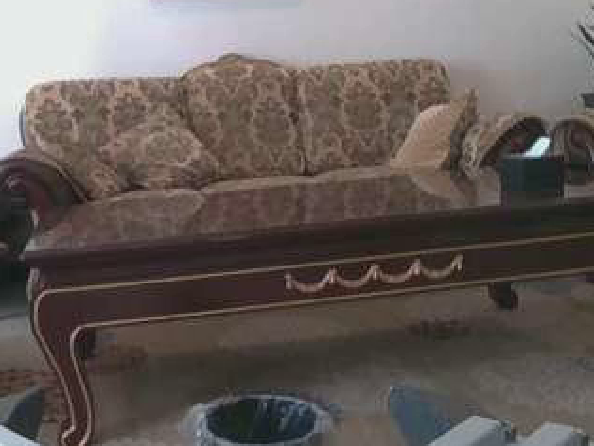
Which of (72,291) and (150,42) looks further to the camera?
(150,42)

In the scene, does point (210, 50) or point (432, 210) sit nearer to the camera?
point (432, 210)

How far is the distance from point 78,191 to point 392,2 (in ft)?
6.61

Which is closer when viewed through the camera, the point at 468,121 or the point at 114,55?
the point at 468,121

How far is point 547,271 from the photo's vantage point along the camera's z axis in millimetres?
2023

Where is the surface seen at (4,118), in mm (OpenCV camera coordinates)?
(-1441, -522, 3533)

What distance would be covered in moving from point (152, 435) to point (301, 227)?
0.64m

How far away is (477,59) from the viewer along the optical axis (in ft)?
13.60

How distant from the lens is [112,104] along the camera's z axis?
11.024 feet

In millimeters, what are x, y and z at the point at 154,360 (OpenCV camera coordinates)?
(-464, 447, 2388)

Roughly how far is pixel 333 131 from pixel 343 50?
56.6 cm

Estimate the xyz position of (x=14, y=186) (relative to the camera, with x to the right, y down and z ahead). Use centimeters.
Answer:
(-106.8, -14.1, 271.2)

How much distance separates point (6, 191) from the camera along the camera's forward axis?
270.9cm

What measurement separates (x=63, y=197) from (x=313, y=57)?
165.9 centimetres

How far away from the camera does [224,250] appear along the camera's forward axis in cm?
176.6

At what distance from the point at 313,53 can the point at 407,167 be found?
864mm

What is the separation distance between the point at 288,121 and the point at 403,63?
64.0 cm

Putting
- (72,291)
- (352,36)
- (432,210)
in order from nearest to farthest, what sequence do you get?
(72,291) < (432,210) < (352,36)

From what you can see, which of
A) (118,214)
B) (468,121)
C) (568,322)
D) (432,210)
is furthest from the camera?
(468,121)

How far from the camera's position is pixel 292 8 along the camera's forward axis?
12.604ft

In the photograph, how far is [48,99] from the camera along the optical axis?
3.30 m

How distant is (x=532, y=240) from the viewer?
6.520 feet

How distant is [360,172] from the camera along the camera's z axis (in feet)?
11.39
